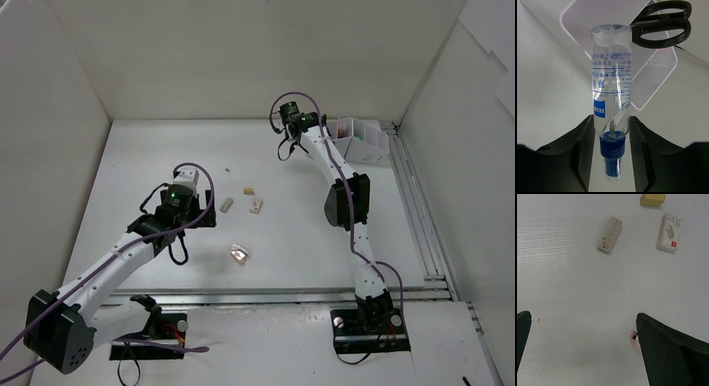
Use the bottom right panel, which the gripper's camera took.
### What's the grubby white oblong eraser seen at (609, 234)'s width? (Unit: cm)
2.1

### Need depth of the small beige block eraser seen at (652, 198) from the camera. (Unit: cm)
26.5

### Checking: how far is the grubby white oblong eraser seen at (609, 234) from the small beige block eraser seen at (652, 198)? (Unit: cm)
8.7

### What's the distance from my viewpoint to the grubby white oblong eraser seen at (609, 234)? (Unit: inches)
10.5

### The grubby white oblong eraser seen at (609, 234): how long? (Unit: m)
0.056

